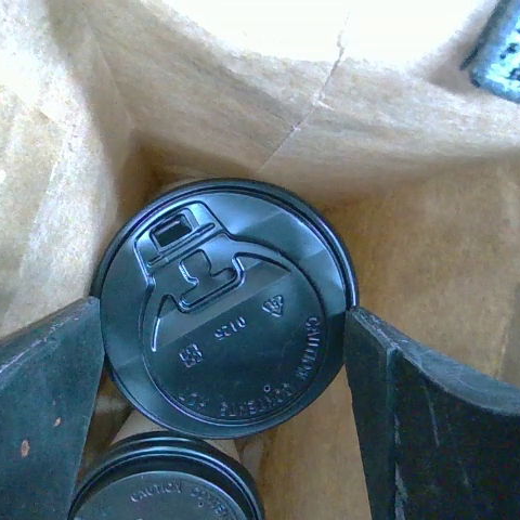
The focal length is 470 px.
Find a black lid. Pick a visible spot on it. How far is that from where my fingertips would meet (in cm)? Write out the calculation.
Where the fingertips would meet: at (223, 313), depth: about 14.9 cm
Black lid: at (225, 278), depth: about 14.0 cm
Forward = object depth - fingertip depth = 14.0 - 14.9 = -0.9 cm
Right of the fingertips: about 0.1 cm
Down from the fingertips: about -1.1 cm
Straight-line distance = sqrt(forward^2 + right^2 + down^2) = sqrt((-0.9)^2 + 0.1^2 + (-1.1)^2) = 1.4 cm
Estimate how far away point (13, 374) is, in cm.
8.1
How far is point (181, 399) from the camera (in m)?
0.141
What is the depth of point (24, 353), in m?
0.086
